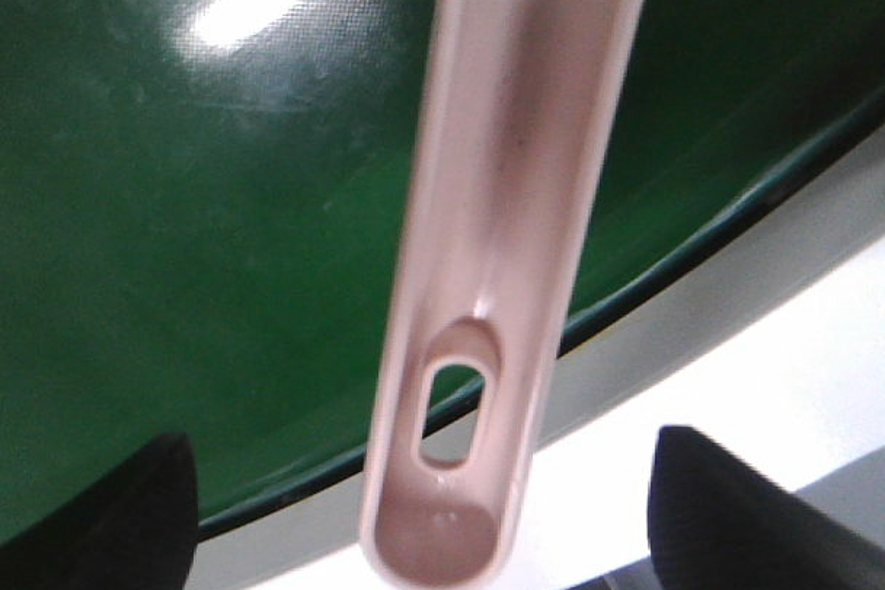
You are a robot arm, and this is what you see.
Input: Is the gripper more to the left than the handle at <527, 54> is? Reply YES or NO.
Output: YES.
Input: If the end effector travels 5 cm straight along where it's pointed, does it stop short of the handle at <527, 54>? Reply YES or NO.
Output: NO.
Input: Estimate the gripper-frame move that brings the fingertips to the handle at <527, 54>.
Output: 1.7 cm right, then 6.6 cm up, then 2.1 cm forward.
